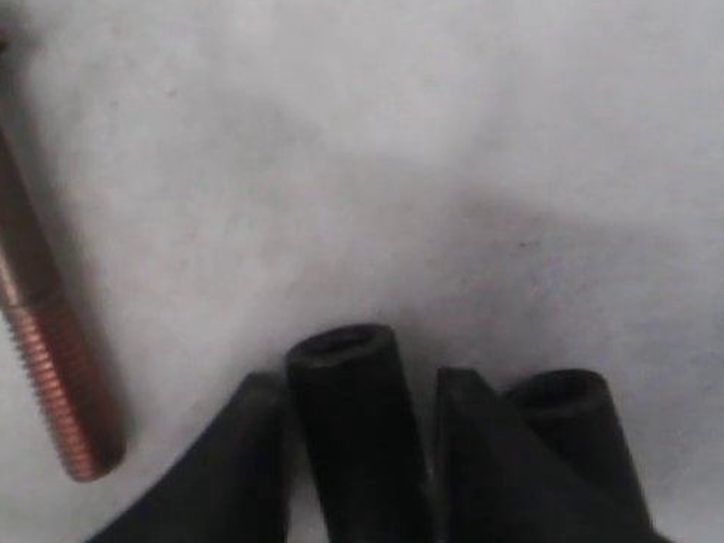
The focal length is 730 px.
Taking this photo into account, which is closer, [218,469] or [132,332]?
[218,469]

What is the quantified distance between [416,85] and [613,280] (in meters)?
0.049

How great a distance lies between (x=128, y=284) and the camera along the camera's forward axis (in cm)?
11.7

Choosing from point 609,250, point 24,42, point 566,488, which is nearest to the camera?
point 566,488

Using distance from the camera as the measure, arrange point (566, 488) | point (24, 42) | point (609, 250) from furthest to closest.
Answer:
point (609, 250) > point (24, 42) > point (566, 488)

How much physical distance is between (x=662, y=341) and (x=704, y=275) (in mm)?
14

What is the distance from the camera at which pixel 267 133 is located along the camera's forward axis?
11.7 centimetres

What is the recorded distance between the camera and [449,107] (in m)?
0.121

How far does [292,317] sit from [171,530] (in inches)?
2.01

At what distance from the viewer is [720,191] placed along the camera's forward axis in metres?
0.132

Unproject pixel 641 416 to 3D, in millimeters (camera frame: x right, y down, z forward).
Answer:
(50, 26, 136)

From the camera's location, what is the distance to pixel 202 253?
11.8 centimetres

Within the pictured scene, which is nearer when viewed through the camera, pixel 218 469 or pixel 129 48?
pixel 218 469

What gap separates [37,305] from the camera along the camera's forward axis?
10.9 cm

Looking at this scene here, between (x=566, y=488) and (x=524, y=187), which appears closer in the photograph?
(x=566, y=488)

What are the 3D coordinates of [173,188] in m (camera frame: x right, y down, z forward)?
(-0.030, -0.013, 0.116)

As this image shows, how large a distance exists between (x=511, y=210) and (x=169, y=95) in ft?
0.197

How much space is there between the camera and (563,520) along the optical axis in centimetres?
7.6

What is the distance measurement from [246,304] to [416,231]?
31 mm

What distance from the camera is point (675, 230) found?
0.432 feet

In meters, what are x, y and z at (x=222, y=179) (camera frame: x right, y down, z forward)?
(-0.022, -0.015, 0.117)

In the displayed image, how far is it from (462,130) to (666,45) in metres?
0.039

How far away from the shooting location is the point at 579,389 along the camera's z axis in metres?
0.125
